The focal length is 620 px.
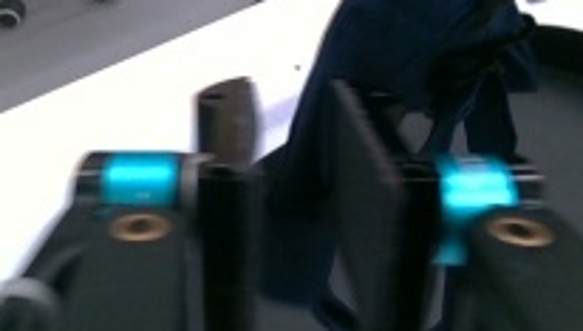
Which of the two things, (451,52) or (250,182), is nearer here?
(250,182)

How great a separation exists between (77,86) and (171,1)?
1.05 m

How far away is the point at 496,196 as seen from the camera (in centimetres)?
8.2

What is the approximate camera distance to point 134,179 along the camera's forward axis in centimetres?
8.3

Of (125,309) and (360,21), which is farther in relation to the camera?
(360,21)

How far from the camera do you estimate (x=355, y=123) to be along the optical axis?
0.10 m

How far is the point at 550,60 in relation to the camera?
0.36 metres

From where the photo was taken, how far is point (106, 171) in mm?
84

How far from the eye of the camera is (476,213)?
0.08 metres

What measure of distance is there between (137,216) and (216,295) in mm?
22

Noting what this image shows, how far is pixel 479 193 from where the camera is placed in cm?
8.2

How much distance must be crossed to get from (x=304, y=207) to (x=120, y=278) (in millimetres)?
84

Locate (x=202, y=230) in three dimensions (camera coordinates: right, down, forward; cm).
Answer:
(-1.2, 0.9, 8.5)

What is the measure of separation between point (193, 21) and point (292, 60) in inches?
38.78

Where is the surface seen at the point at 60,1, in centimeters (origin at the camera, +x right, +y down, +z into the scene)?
(-50.3, -35.7, 127.1)

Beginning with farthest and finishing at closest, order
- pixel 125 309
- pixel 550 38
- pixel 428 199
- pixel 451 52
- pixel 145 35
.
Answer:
pixel 145 35 > pixel 550 38 > pixel 451 52 > pixel 428 199 > pixel 125 309

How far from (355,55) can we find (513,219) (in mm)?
60

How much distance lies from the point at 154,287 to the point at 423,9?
7.2 cm

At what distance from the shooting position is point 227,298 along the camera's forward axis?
0.295ft

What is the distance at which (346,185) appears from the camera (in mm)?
109

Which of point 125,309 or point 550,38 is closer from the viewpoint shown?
point 125,309

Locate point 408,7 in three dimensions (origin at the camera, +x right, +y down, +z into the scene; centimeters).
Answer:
(2.1, -2.9, 11.1)

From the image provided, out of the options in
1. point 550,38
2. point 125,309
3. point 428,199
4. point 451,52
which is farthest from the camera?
point 550,38
